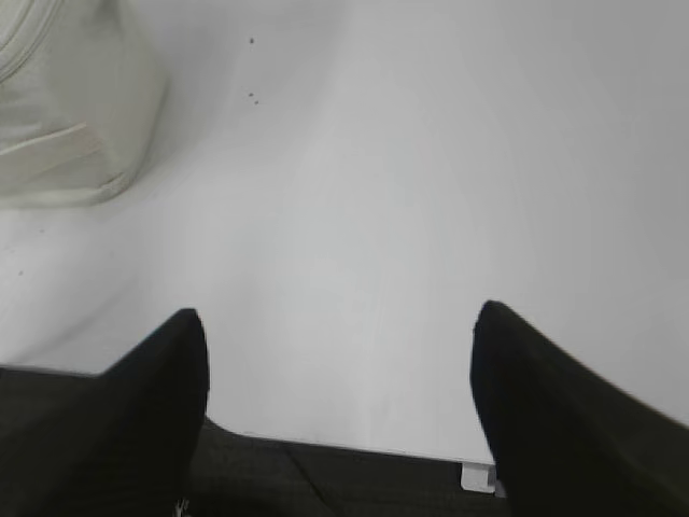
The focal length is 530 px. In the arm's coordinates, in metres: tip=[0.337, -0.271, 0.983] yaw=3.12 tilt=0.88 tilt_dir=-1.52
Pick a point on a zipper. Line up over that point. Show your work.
Zipper: at (23, 35)
Going straight down, the gripper lands at: (369, 438)
Offset right in the image: about -0.153 m
Offset up in the image: about 0.171 m
Image right, in the arm's axes = (cos(yaw), sin(yaw)) = (cos(3.12), sin(3.12)) = (-1.000, 0.022)
Image up, in the arm's axes = (-sin(yaw), cos(yaw)) = (-0.022, -1.000)
Move = offset right * image right + offset up * image up = -0.153 * (-1.000, 0.022) + 0.171 * (-0.022, -1.000) = (0.149, -0.174) m
Goal = tip + move = (0.337, -0.271) + (0.149, -0.174) = (0.486, -0.445) m
Distance to move = sqrt(0.149^2 + (-0.174)^2) = 0.229 m
Lined up before the move (within 0.02 m)? 0.229 >= 0.02, so no
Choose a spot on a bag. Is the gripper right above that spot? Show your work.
Bag: at (82, 75)
Going straight down, the gripper lands at: (369, 438)
Offset right in the image: about -0.151 m
Offset up in the image: about 0.186 m
Image right, in the arm's axes = (cos(yaw), sin(yaw)) = (cos(3.12), sin(3.12)) = (-1.000, 0.022)
Image up, in the arm's axes = (-sin(yaw), cos(yaw)) = (-0.022, -1.000)
Move = offset right * image right + offset up * image up = -0.151 * (-1.000, 0.022) + 0.186 * (-0.022, -1.000) = (0.147, -0.189) m
Goal = tip + move = (0.337, -0.271) + (0.147, -0.189) = (0.484, -0.460) m
Distance to move = sqrt(0.147^2 + (-0.189)^2) = 0.239 m
Lined up (within 0.02 m)? 0.239 >= 0.02, so no
